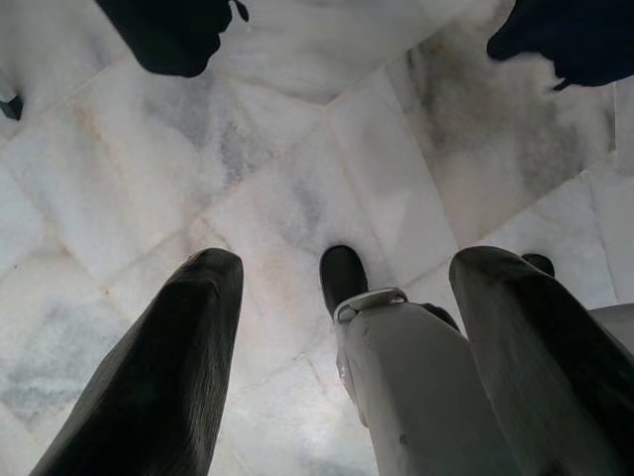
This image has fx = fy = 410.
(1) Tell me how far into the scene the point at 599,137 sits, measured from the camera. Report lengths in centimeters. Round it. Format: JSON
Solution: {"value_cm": 63}
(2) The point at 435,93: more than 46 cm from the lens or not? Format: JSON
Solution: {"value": true}
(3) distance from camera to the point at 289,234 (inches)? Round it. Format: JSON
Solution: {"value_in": 25}
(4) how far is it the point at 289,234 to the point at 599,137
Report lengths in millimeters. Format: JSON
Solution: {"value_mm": 514}
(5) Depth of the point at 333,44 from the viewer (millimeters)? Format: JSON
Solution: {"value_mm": 620}
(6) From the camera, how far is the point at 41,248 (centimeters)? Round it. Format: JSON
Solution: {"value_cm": 65}
